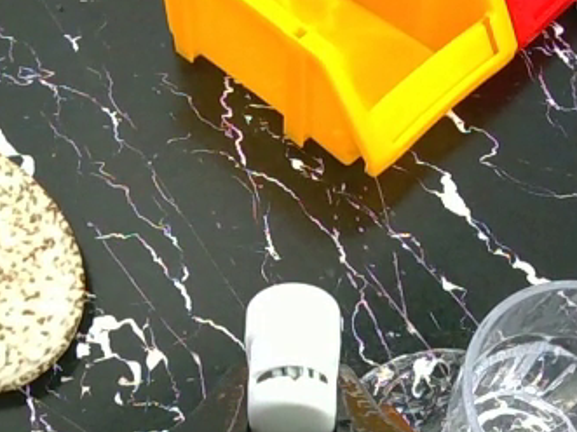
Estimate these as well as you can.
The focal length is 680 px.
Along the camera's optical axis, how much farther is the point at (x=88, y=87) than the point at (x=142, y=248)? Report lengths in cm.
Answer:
My estimate is 6.0 centimetres.
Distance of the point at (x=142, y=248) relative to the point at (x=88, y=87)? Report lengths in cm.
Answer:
Straight line: 11.6 centimetres.
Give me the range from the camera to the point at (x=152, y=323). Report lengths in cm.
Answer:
Around 32.3 centimetres.
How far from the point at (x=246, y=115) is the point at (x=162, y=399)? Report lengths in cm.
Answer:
Estimated: 17.1 centimetres.
